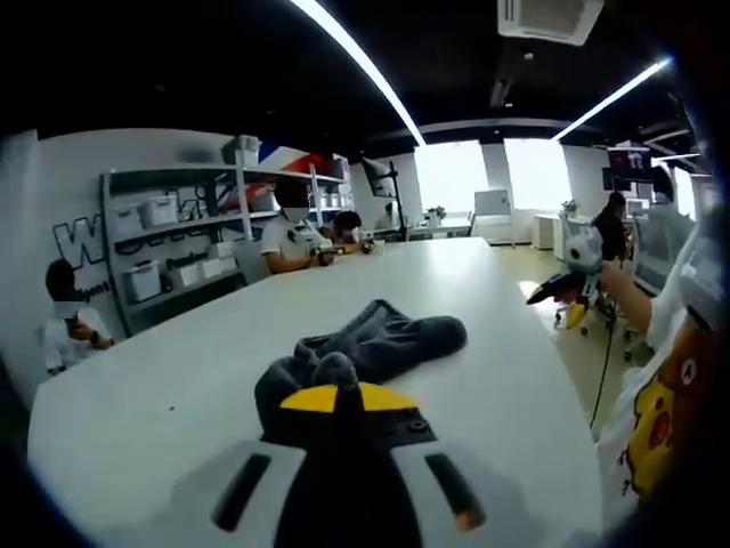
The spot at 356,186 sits 18.5 ft from the camera.
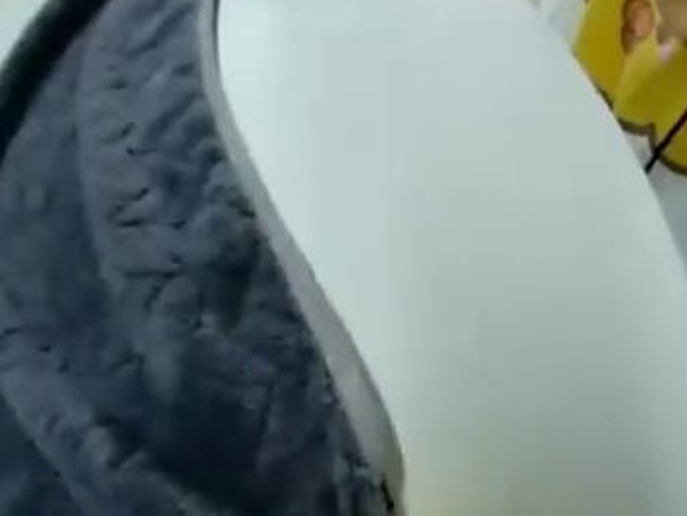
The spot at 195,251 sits 0.5 ft from the camera.
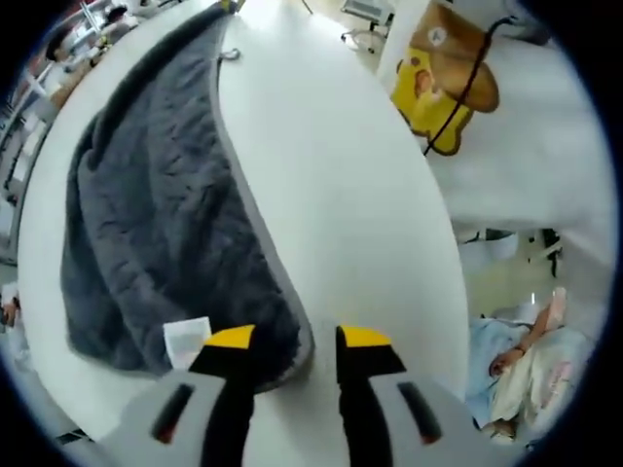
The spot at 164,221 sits 0.4 ft from the camera.
